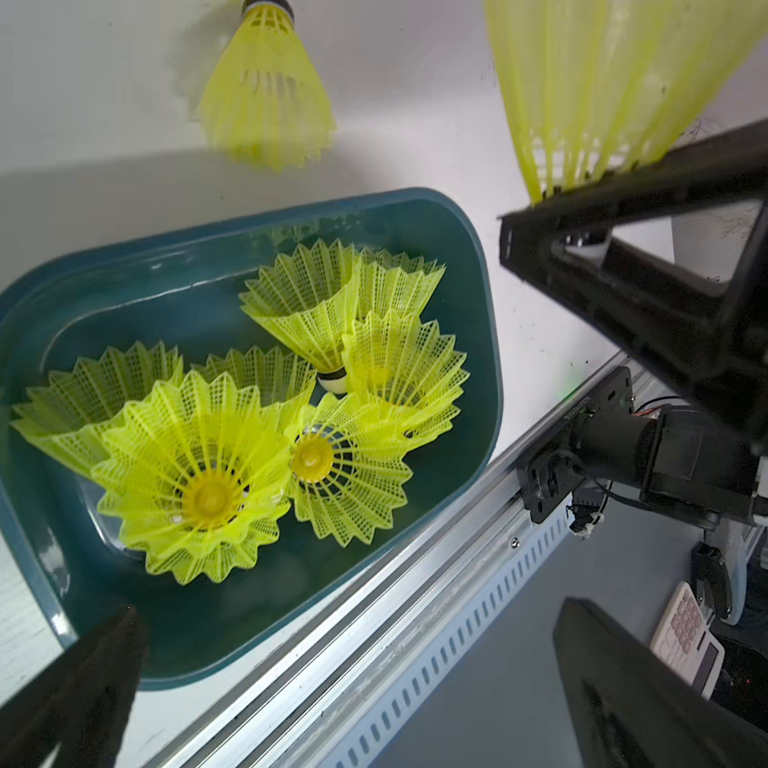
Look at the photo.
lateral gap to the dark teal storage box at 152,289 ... left 98 millimetres
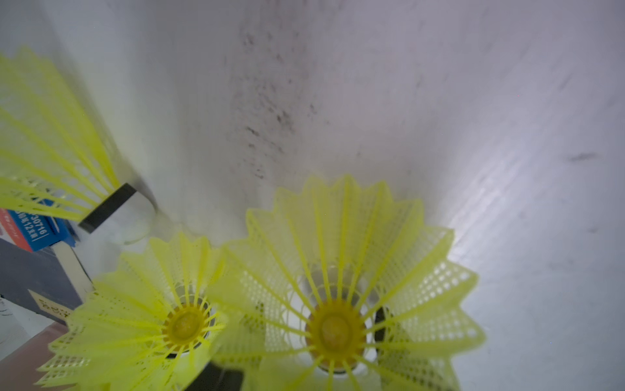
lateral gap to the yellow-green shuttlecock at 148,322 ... left 87 millimetres
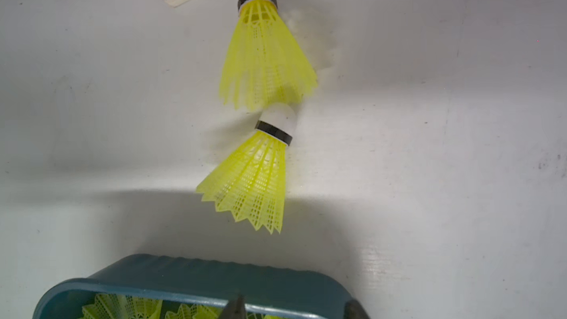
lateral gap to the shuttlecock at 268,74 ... left 15 millimetres
